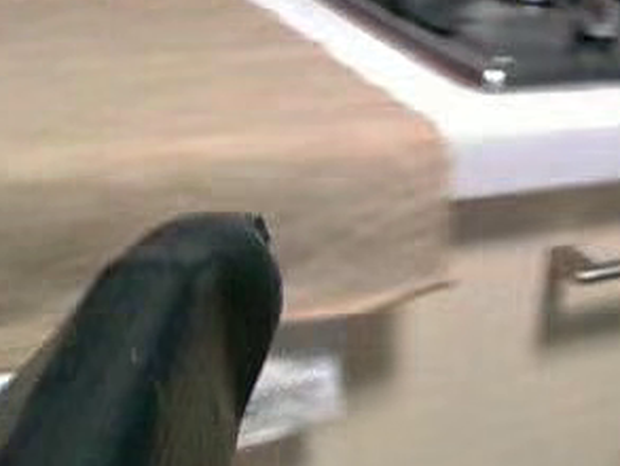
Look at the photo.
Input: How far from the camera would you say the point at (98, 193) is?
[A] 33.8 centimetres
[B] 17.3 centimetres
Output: [A]
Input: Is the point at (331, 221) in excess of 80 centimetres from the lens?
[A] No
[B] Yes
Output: [A]
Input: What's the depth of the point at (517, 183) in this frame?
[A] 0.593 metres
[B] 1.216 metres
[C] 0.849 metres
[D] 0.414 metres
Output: [D]
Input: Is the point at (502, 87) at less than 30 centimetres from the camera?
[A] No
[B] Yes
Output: [A]
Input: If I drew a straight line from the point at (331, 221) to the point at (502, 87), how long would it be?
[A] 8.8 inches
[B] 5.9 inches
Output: [B]
